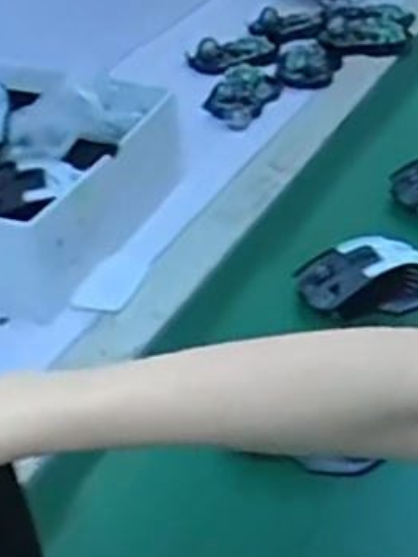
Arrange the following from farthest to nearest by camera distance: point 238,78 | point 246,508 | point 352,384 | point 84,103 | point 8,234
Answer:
point 238,78 > point 84,103 > point 8,234 > point 246,508 > point 352,384

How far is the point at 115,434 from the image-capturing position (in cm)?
40.7

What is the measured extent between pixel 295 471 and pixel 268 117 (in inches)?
24.52

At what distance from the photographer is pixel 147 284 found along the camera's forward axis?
722 mm

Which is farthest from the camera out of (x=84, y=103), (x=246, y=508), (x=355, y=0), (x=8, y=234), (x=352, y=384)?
(x=355, y=0)

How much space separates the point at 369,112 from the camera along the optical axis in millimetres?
1133

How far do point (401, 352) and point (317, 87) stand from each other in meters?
0.69

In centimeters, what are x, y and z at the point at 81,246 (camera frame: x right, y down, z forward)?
(-9.8, -2.3, 72.1)

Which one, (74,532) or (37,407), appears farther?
(74,532)

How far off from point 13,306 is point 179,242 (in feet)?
0.47

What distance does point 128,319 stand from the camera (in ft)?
2.29

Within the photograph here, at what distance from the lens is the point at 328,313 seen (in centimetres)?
67.5

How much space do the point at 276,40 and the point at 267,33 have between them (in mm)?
14

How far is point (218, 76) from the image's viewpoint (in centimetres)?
105.8

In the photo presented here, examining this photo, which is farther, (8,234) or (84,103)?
(84,103)

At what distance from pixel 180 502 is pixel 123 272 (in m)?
0.32

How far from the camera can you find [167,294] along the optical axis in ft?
2.37

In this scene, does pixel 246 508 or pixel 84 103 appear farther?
pixel 84 103

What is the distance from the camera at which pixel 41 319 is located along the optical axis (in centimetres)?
72.6

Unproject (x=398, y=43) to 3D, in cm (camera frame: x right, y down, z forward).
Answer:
(22.5, -27.7, 109.8)

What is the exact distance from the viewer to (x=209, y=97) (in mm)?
1014

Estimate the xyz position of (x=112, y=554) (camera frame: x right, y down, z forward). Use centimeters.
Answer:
(-5.1, 14.6, 48.1)

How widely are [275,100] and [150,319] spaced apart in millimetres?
392
